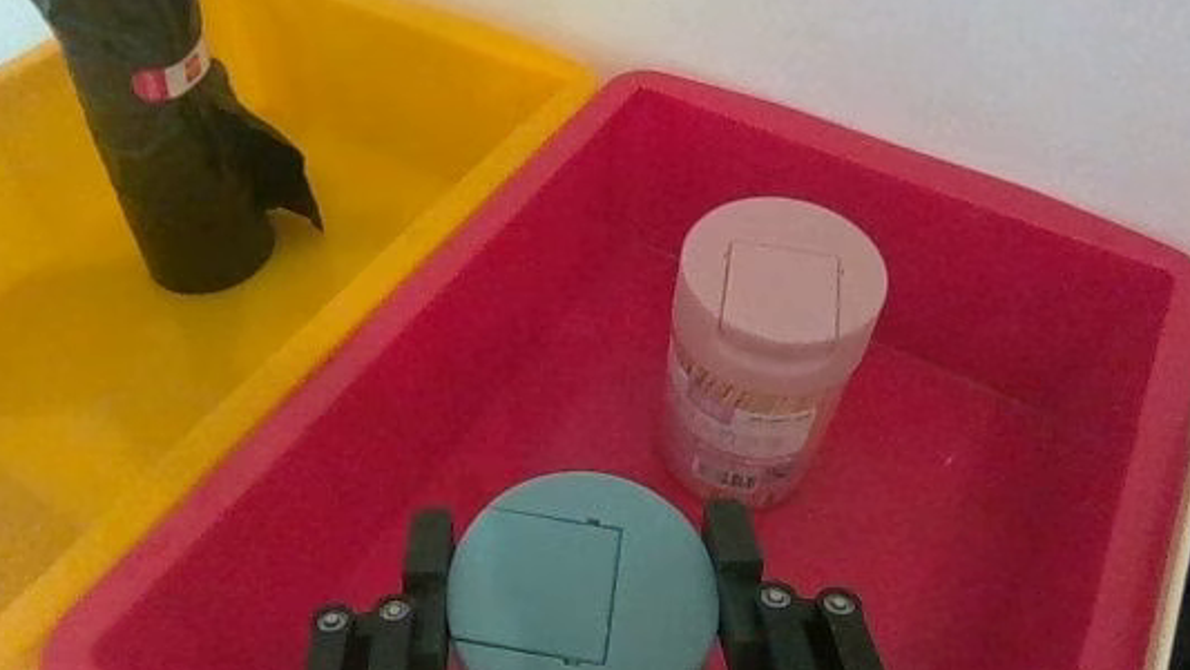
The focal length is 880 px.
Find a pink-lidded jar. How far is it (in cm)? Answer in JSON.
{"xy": [775, 333], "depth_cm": 19.9}
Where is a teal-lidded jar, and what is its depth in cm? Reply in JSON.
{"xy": [563, 579], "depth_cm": 16.0}
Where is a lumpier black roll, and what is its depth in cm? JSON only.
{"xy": [139, 56], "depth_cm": 24.1}
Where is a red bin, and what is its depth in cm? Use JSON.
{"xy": [1077, 481], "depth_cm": 22.1}
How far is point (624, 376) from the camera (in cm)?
28.8
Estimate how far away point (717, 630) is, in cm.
15.7
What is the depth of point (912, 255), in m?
0.268
